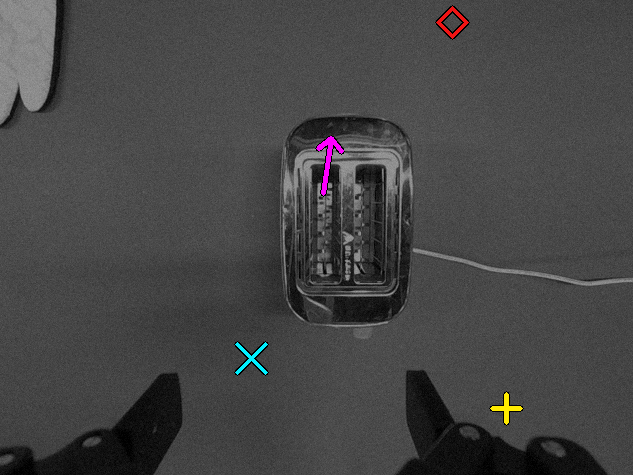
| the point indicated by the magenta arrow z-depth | 42.9cm |
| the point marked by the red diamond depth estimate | 59.1cm |
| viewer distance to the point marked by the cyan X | 64.5cm |
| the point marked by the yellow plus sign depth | 65.2cm |
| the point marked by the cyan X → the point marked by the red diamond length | 63.0cm |
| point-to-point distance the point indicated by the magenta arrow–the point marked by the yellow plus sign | 55.5cm |
